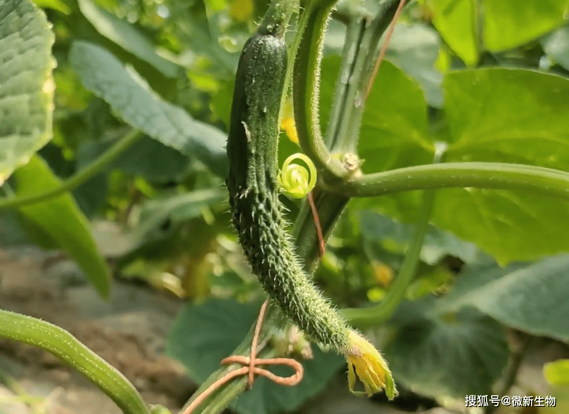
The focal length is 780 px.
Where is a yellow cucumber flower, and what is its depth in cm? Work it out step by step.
Location: (368, 368)
Opposite edges: (349, 334), (390, 399)
Size in pixels = √((390 − 349)² + (399 − 334)²) = 77 px
True size ≈ 2.8 cm
Distance = focal length × true size ÷ size in pixels = 780 × 2.8 ÷ 77 = 28.4 cm
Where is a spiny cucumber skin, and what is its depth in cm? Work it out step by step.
Location: (263, 193)
Opposite edges: (245, 45), (313, 338)
Size in pixels = √((313 − 245)² + (338 − 45)²) = 301 px
True size ≈ 10.0 cm
Distance = focal length × true size ÷ size in pixels = 780 × 10.0 ÷ 301 = 25.9 cm
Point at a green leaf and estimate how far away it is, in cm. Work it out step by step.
Location: (148, 107)
Opposite edges: (70, 51), (226, 165)
Size in pixels = √((226 − 70)² + (165 − 51)²) = 193 px
True size ≈ 9.5 cm
Distance = focal length × true size ÷ size in pixels = 780 × 9.5 ÷ 193 = 38.4 cm
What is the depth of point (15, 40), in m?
0.28
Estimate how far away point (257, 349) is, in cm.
31.8
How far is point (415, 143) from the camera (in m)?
0.40
